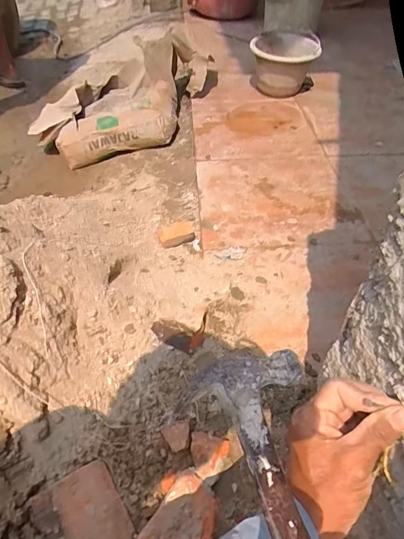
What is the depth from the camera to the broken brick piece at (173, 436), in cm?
56.3
